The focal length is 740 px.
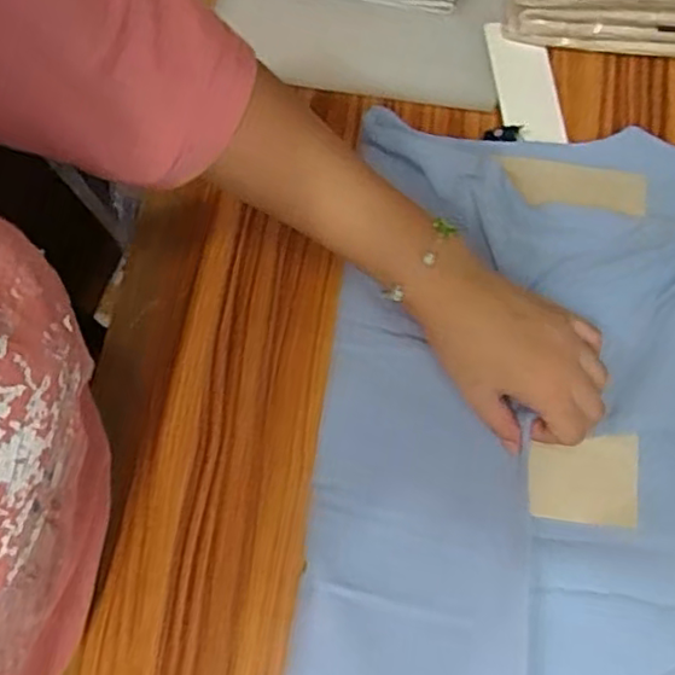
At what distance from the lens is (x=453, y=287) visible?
40.4 cm

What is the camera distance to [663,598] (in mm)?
432

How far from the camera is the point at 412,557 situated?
0.446 meters

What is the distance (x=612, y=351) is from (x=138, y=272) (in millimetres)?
330

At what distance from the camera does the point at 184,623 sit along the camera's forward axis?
453 mm

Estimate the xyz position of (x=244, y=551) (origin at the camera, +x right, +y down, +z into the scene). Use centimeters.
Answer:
(-5.7, 13.2, 46.4)

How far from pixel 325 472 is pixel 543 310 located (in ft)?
0.556

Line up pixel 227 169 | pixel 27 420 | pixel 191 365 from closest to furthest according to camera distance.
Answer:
pixel 27 420, pixel 227 169, pixel 191 365

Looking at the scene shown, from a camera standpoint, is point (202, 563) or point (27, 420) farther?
point (202, 563)

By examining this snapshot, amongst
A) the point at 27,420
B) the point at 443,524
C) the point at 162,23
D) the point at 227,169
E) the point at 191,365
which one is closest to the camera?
the point at 27,420

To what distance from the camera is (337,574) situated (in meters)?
0.443

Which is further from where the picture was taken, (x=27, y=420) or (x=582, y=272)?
(x=582, y=272)

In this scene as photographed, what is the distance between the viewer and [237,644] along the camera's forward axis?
1.454 ft

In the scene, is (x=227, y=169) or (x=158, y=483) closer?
(x=227, y=169)

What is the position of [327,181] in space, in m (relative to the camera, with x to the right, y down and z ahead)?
(-0.005, -0.082, 0.390)

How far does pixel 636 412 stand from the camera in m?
0.458

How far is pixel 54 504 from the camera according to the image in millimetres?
279

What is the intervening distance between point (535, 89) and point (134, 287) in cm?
33.7

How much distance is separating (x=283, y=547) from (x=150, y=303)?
0.193 meters

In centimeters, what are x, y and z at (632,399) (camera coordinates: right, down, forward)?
(18.8, 3.9, 46.0)

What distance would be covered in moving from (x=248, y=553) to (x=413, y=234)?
0.222 meters

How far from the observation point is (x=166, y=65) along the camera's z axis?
0.352 meters

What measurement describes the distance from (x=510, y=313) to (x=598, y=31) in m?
0.273
